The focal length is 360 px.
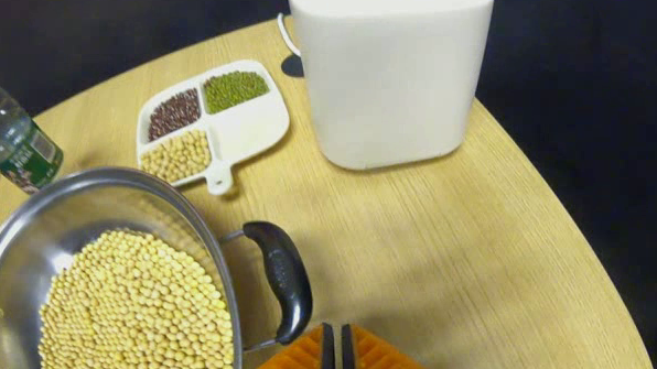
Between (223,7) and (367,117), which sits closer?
(367,117)

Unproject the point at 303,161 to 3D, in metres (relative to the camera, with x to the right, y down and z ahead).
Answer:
(-0.021, -0.023, 0.313)

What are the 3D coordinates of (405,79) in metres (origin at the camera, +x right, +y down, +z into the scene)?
(0.049, -0.076, 0.220)

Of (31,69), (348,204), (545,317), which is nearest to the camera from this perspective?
(545,317)

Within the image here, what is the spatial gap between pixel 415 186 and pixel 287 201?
103mm

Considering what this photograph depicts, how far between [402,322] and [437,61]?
7.37 inches

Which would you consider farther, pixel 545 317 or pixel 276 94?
pixel 276 94

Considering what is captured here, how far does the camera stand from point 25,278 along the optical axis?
229 mm

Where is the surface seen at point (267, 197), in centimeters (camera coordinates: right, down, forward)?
(-4.9, 1.2, 29.2)

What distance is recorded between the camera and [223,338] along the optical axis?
0.20 meters

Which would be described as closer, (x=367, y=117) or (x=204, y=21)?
(x=367, y=117)

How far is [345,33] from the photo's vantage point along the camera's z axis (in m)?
0.19

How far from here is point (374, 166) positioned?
0.952 ft

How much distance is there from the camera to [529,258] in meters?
0.23

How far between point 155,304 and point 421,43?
262 mm

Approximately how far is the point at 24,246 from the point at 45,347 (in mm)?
104

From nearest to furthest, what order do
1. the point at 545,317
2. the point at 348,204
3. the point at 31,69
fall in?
1. the point at 545,317
2. the point at 348,204
3. the point at 31,69

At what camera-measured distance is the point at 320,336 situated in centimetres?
12.7

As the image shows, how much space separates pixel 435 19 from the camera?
180mm

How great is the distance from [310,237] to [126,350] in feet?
0.56

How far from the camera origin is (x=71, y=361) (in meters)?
0.20

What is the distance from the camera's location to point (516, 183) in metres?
0.27

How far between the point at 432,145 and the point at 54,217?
0.32 m
